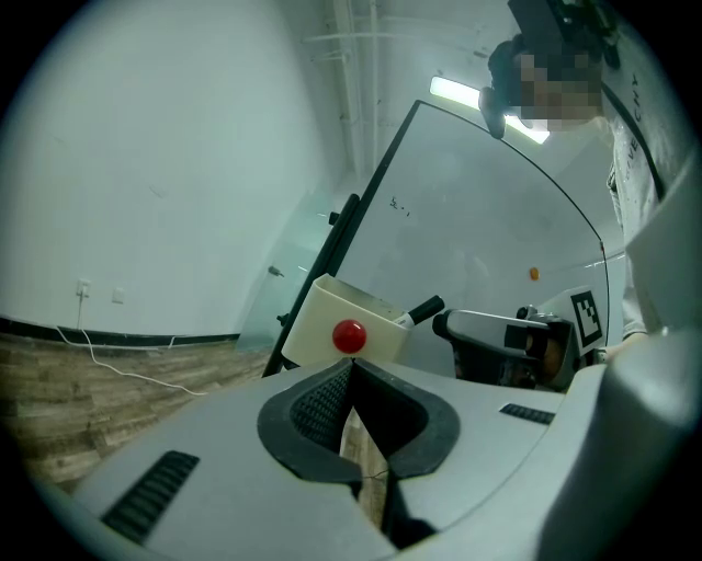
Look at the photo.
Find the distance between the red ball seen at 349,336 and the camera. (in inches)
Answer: ~5.5 in
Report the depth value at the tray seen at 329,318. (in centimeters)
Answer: ~15.9 cm
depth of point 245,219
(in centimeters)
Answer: ~134.6 cm
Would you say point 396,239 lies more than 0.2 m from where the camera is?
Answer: Yes
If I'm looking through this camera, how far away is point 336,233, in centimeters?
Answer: ~28.2 cm
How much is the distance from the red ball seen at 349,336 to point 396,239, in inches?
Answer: ~8.4 in
